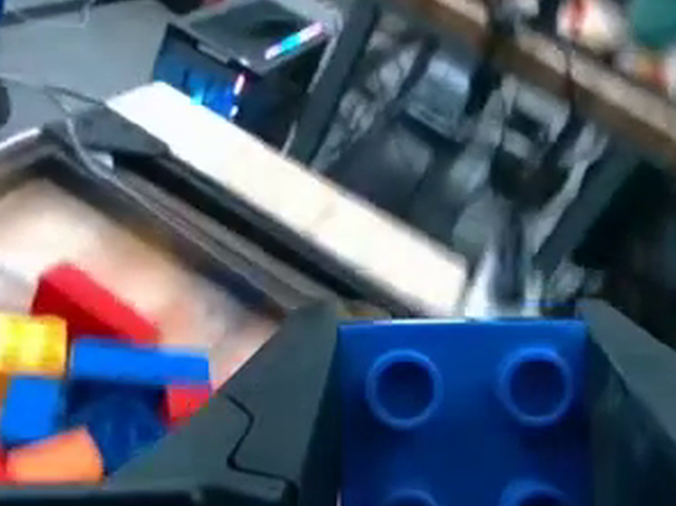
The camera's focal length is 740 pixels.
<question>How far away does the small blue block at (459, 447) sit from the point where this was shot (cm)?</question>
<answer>Approximately 8.7cm</answer>
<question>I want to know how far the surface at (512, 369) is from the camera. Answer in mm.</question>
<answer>Approximately 87mm</answer>
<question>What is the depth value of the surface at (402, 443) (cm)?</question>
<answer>Approximately 8.8cm</answer>
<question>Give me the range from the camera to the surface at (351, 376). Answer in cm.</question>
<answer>Approximately 9.1cm</answer>
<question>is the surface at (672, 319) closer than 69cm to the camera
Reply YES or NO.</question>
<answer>YES</answer>
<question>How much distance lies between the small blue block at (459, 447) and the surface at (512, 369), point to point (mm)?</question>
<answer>Approximately 11mm</answer>
